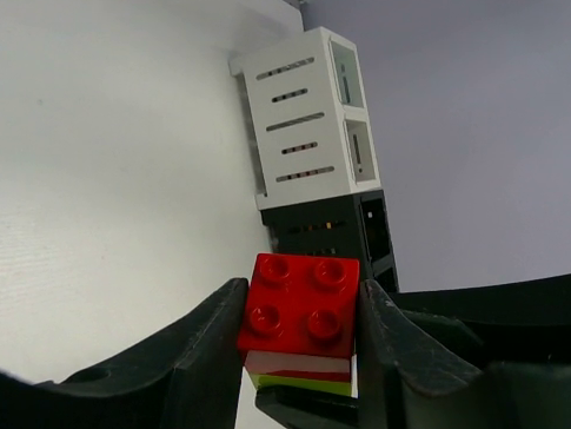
Distance of the spot at <390, 157> from the lens?
76.9 cm.
Check: the spot at <283, 4> nearer than 33 cm to camera?
no
which is nearer, the spot at <73, 312> or the spot at <41, 390>
The spot at <41, 390> is nearer.
Can you see whether the spot at <331, 310> or the spot at <193, 231> is farther from the camera?
The spot at <193, 231> is farther.
